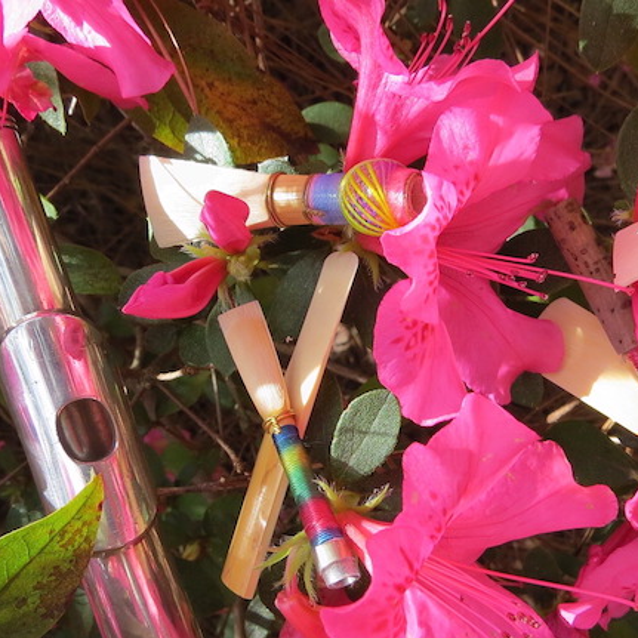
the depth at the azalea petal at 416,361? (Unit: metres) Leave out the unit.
0.251
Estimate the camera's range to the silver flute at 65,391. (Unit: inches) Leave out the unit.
10.1
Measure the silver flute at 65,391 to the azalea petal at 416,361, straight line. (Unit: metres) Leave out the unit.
0.069
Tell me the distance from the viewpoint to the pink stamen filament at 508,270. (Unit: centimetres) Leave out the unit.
26.3
